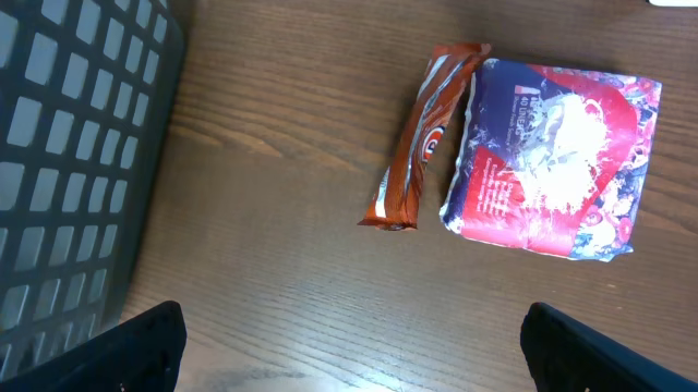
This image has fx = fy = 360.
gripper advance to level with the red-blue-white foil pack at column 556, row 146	16.1 centimetres
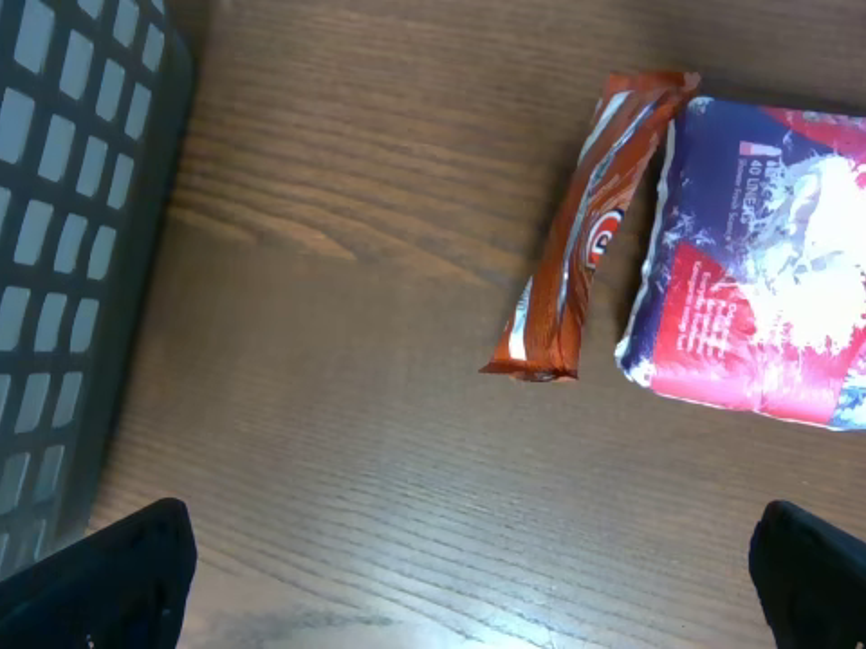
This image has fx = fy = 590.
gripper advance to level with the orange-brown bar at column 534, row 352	16.5 centimetres
